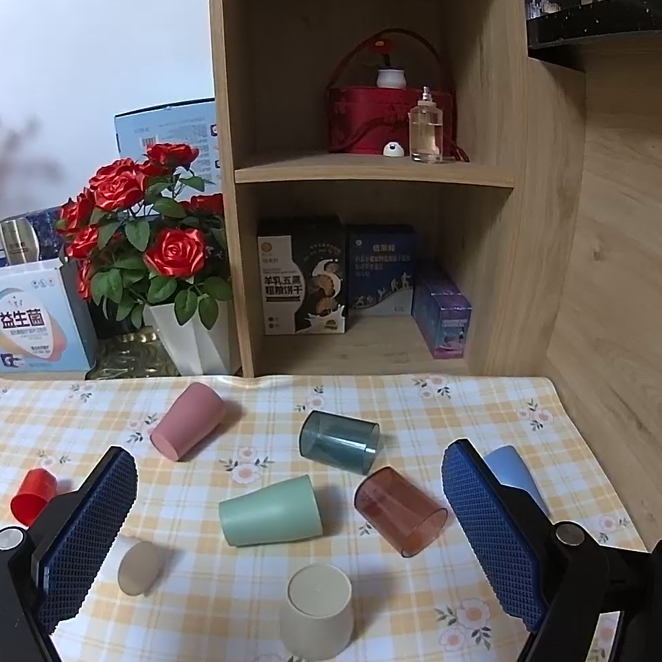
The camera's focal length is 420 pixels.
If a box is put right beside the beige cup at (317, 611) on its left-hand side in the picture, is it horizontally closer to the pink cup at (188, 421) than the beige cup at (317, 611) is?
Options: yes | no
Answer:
yes
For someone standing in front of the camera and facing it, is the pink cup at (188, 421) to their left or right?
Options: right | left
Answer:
right
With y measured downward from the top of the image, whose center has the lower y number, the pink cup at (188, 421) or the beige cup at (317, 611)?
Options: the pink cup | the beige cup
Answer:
the pink cup
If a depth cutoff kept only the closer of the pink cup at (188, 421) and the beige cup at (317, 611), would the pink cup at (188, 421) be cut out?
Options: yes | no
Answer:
yes
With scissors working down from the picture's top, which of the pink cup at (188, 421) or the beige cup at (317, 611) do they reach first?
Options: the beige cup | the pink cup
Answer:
the pink cup
